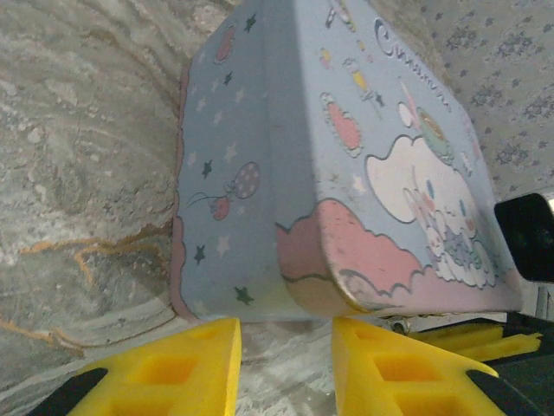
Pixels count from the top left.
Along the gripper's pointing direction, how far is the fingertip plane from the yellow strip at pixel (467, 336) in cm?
approximately 4.4 cm

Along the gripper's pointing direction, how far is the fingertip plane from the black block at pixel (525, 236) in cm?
approximately 7.0 cm

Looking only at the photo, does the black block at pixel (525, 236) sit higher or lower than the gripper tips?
higher

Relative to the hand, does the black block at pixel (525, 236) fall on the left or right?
right

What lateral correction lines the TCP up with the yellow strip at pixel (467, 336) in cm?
8.2 cm to the right

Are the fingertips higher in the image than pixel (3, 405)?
yes

